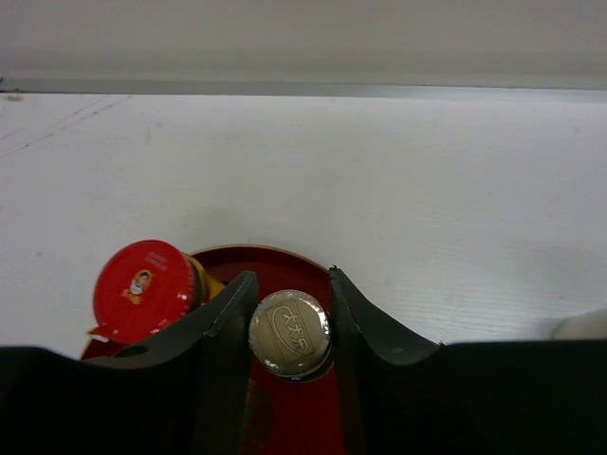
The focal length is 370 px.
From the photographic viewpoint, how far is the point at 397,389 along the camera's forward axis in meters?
0.047

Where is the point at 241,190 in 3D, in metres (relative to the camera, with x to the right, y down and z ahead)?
(-0.069, -0.044, 0.402)

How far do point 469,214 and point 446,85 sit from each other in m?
0.156

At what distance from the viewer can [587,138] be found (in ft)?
1.184

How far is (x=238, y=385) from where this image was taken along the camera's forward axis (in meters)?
0.110

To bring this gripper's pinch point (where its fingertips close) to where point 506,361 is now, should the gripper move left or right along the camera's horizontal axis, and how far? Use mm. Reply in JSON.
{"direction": "right", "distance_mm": 23}

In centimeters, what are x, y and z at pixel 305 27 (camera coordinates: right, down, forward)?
(0.1, -20.9, 38.2)

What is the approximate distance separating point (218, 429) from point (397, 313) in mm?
266

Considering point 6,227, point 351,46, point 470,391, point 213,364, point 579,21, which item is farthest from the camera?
point 6,227

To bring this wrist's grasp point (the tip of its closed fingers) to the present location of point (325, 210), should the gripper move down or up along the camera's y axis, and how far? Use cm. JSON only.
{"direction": "up", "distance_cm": 3.9}

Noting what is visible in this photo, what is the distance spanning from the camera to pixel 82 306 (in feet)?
1.256

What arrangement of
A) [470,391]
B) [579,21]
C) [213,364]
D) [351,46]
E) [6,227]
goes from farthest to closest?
[6,227]
[351,46]
[579,21]
[213,364]
[470,391]

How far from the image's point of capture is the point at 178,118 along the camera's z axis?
45.4cm

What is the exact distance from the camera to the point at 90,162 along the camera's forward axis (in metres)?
0.453

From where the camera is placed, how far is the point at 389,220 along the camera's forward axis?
14.30 inches

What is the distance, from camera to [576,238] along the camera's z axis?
0.329 metres

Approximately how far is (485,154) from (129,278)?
339 mm

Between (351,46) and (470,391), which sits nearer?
(470,391)

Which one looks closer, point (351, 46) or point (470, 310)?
point (470, 310)

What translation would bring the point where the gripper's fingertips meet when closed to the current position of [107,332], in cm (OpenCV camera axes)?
(-11.2, 4.1, 7.1)

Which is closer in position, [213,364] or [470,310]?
[213,364]

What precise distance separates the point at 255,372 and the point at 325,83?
32.2cm

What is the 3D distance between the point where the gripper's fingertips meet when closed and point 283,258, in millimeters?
199

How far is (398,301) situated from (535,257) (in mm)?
128

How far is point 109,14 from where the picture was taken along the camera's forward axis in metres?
0.410

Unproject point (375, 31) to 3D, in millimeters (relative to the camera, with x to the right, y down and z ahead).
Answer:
(70, -199, 371)

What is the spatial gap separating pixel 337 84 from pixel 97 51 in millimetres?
314
